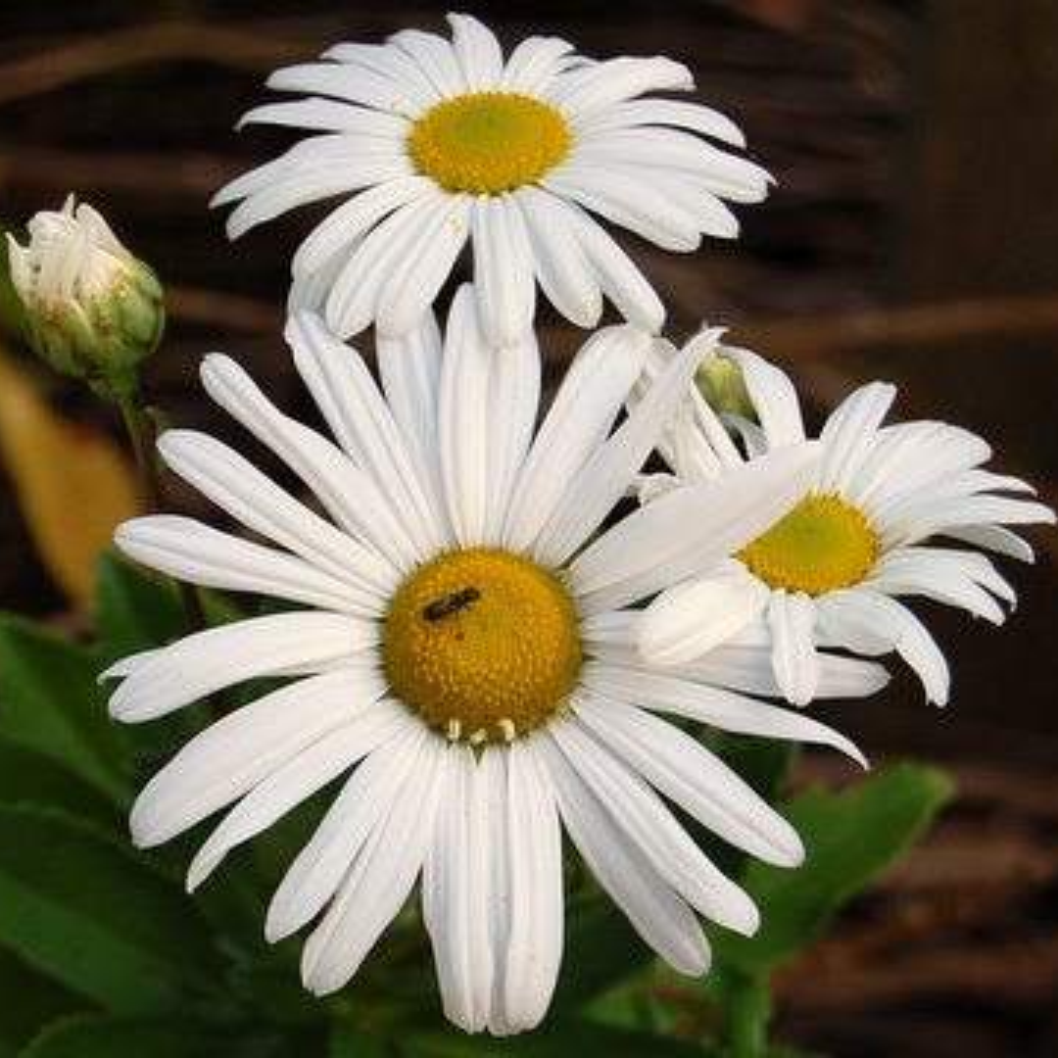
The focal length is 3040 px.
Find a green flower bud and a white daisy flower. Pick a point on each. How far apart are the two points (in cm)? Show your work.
Green flower bud: at (86, 298), depth ≈ 29.6 cm
White daisy flower: at (465, 659), depth ≈ 28.4 cm
Difference in the image plane ≈ 5.1 cm
Depth difference = 29.6 − 28.4 = 1.2 cm
Total distance = √(difference in the image plane² + depth difference²) = √(5.1² + 1.2²) = 5.2 cm
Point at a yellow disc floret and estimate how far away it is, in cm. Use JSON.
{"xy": [483, 645], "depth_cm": 28.5}
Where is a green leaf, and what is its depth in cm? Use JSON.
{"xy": [77, 906], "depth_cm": 34.6}
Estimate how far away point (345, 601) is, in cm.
29.2
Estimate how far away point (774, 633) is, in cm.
27.7
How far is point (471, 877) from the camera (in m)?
0.272
